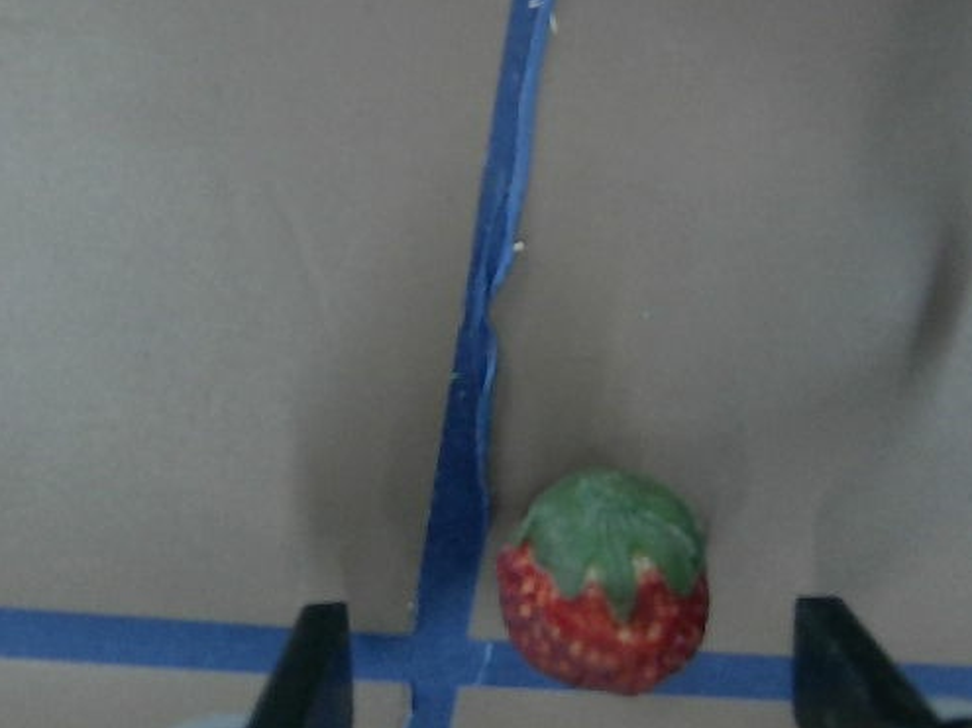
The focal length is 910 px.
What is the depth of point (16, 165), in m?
0.128
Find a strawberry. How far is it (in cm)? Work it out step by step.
Pixel: (603, 566)
Edge pixels: (602, 469), (602, 689)
Apparent size = 689 - 469 = 220 px
Actual size: about 3.2 cm
Distance = focal length * actual size / apparent size = 910 * 3.2 / 220 = 13.2 cm
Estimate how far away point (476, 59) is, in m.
0.129
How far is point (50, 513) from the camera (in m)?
0.145
